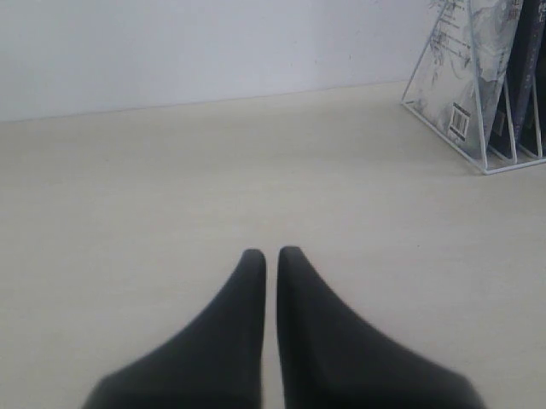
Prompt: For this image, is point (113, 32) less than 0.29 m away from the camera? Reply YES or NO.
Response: NO

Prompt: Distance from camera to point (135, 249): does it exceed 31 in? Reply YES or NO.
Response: NO

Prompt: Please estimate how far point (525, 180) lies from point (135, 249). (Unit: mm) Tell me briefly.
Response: Point (525, 180) and point (135, 249) sit about 405 mm from each other.

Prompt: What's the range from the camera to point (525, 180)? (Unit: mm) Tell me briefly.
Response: Seen from the camera, point (525, 180) lies at a depth of 443 mm.

